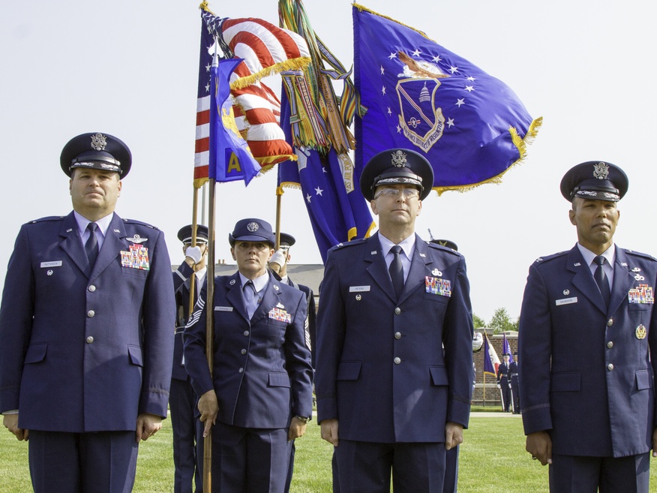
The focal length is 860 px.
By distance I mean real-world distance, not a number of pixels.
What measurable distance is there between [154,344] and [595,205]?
8.26 ft

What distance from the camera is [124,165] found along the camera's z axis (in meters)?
4.76

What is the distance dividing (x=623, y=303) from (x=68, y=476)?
300 cm

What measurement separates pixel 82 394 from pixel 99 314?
41 centimetres

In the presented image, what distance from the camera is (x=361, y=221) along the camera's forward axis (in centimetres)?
929

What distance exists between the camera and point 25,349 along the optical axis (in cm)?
437

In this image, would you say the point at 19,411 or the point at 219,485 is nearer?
the point at 19,411

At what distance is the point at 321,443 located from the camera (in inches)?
514

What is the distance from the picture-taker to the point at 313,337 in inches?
300

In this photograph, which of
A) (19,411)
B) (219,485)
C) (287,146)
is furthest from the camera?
(287,146)

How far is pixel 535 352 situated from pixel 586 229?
748 mm

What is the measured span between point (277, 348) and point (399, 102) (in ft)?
13.5

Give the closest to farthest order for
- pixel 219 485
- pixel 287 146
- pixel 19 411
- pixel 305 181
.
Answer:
pixel 19 411
pixel 219 485
pixel 287 146
pixel 305 181

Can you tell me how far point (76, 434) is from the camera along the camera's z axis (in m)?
4.31

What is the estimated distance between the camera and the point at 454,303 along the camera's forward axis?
455cm

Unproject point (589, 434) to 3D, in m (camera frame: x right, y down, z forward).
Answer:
(1.36, 0.98, 4.46)

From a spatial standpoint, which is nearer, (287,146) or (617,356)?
(617,356)

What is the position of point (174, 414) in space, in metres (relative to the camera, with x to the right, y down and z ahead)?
(-1.34, 1.46, 7.51)

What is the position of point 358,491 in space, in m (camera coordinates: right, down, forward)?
(0.15, 1.21, 4.25)

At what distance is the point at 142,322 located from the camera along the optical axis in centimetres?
464

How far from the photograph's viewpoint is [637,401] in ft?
14.9

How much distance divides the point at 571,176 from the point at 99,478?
3.03 metres

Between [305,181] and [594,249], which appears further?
[305,181]
